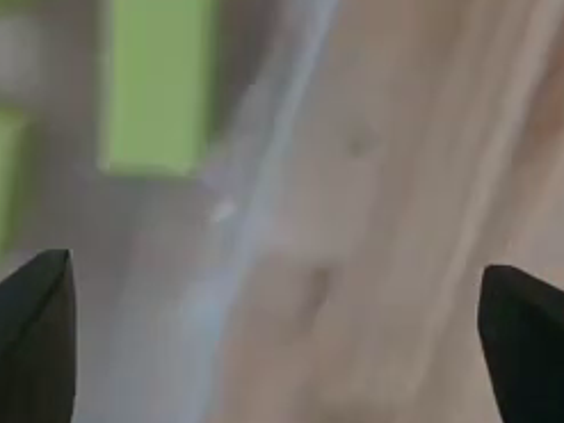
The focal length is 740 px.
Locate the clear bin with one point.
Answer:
(291, 99)

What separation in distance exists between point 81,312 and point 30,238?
3.6 cm

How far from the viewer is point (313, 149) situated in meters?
0.261

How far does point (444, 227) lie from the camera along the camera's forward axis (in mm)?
269

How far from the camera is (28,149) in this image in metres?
0.265

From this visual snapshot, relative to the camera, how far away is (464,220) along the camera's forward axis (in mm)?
268

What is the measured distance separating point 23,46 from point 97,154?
1.78 inches

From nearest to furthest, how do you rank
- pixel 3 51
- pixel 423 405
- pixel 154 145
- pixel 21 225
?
pixel 154 145 → pixel 3 51 → pixel 21 225 → pixel 423 405

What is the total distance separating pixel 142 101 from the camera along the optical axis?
22.1cm

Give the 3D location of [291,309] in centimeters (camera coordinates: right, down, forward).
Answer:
(0.3, 3.7, 28.7)

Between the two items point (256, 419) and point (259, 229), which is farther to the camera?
point (256, 419)

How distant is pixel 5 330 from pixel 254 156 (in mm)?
191

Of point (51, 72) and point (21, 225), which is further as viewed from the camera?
point (21, 225)

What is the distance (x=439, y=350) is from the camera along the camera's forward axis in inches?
11.40

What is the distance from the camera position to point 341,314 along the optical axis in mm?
286

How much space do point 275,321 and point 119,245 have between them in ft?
0.218

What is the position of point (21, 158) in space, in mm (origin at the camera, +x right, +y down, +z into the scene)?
(-93, -19, 260)

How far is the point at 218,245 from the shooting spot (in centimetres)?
27.8
